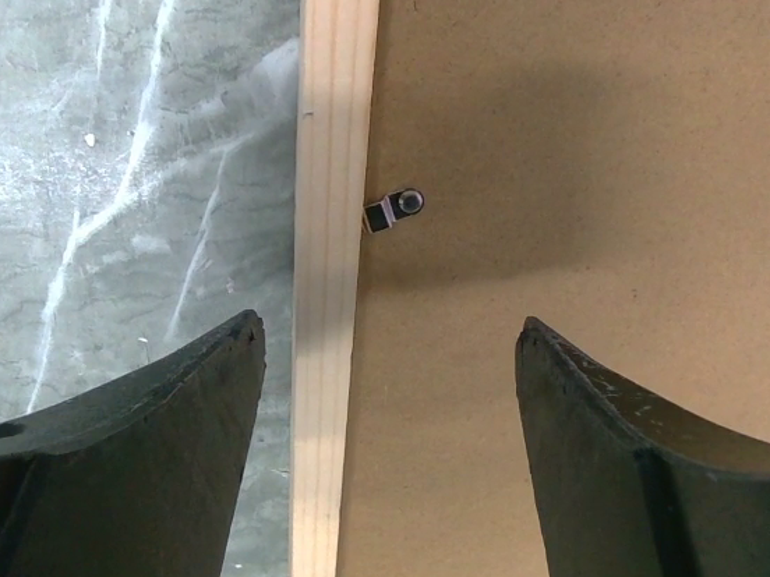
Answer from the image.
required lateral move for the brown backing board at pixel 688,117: Right.
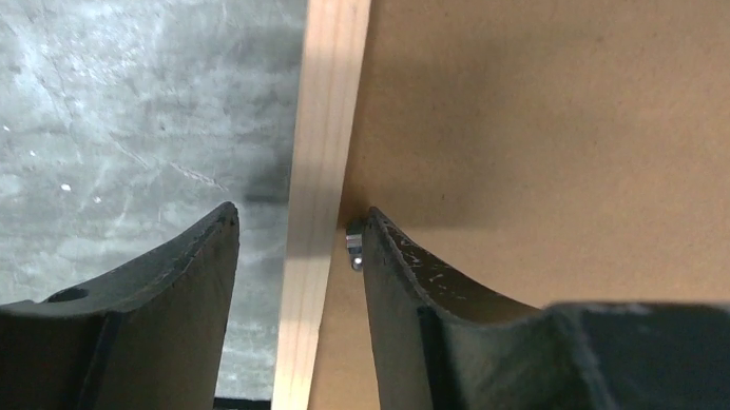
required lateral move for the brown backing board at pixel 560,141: Right.
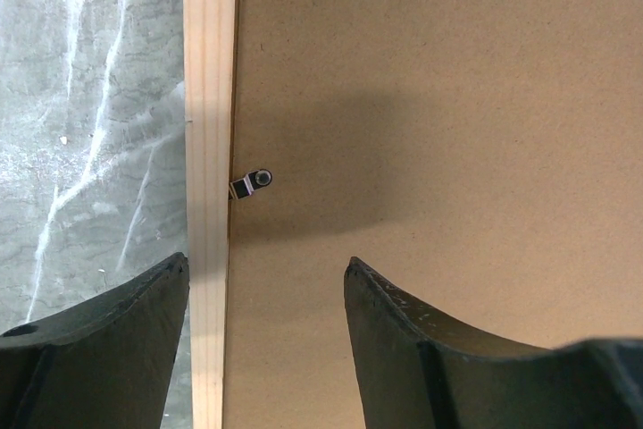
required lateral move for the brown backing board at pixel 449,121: Right.
